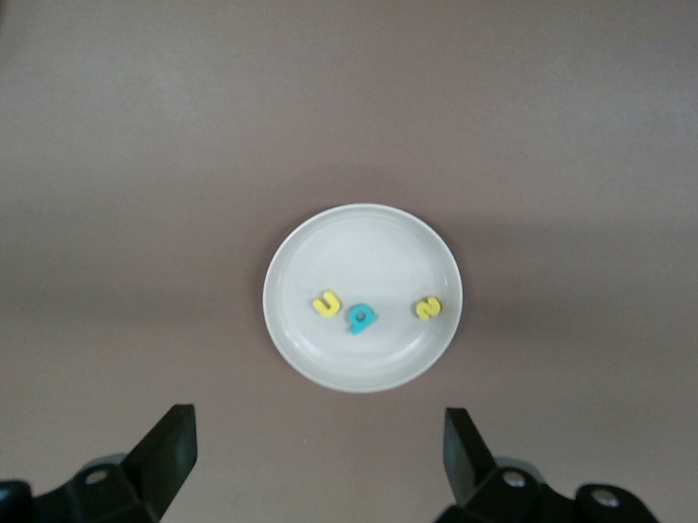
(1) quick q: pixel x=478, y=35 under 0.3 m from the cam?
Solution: no
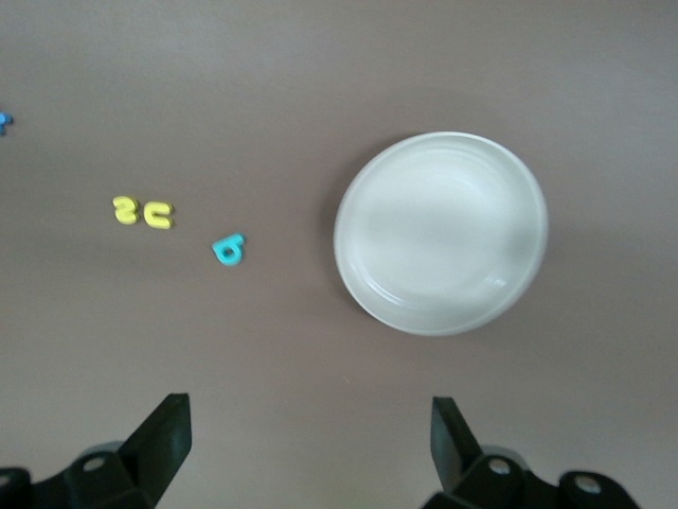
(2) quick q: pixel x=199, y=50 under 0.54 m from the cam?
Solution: yes
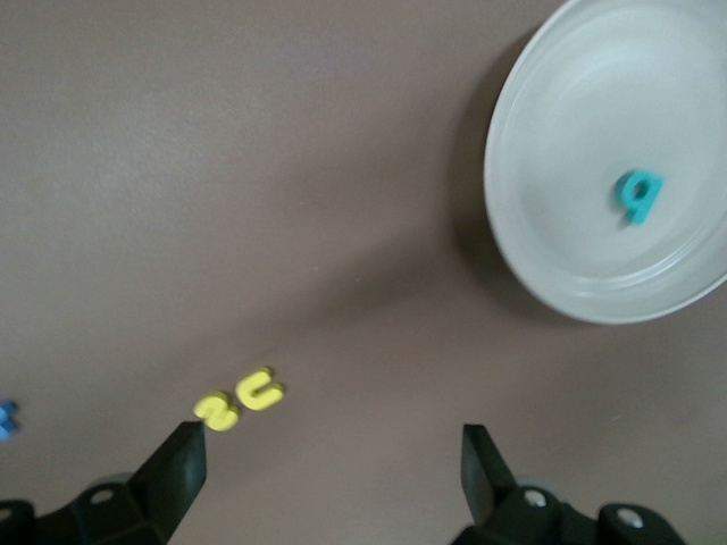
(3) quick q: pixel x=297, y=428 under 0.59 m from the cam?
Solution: yes
